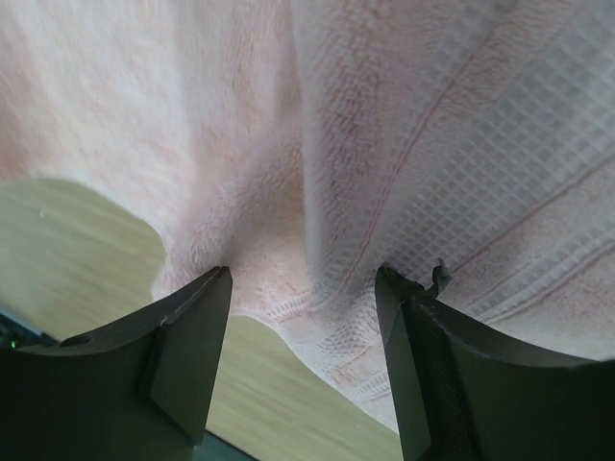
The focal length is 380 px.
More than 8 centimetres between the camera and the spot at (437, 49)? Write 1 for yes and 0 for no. 1
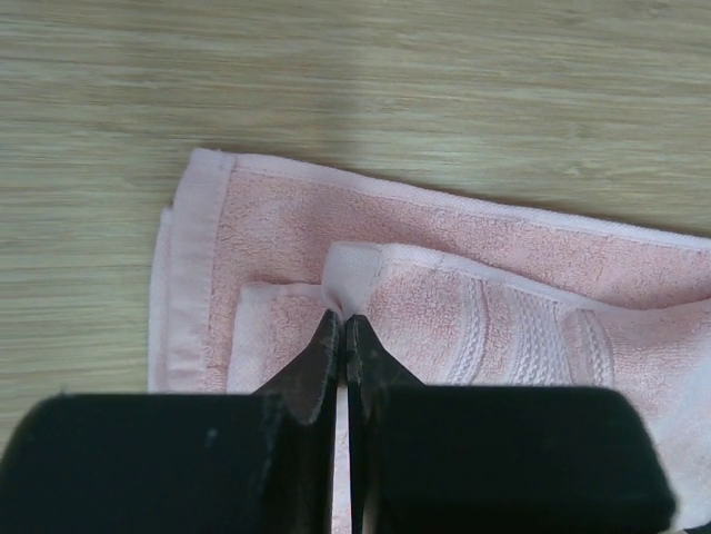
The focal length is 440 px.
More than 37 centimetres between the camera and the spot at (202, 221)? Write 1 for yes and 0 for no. 0
